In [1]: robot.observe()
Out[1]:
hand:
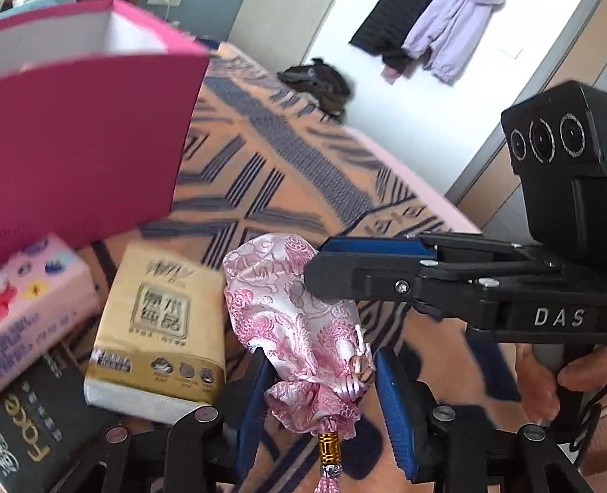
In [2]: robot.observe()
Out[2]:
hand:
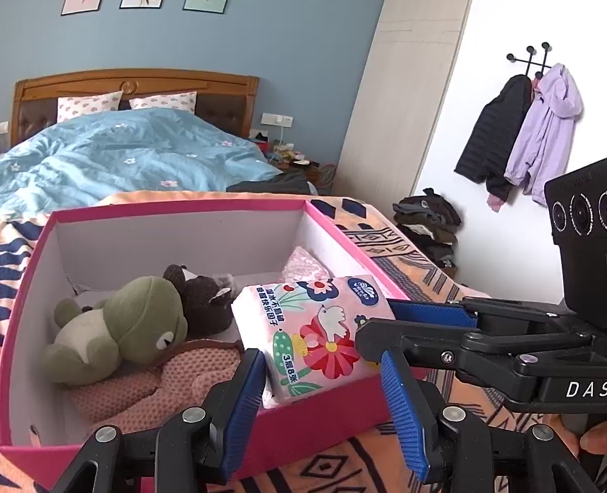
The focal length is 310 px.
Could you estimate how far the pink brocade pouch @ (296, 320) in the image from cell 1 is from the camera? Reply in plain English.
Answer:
Approximately 117 mm.
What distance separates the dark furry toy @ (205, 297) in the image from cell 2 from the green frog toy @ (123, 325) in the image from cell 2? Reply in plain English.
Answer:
85 mm
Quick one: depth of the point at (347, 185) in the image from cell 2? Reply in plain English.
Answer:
2505 mm or so.
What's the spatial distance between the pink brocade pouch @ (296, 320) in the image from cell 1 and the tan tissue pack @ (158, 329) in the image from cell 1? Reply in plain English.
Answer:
~54 mm
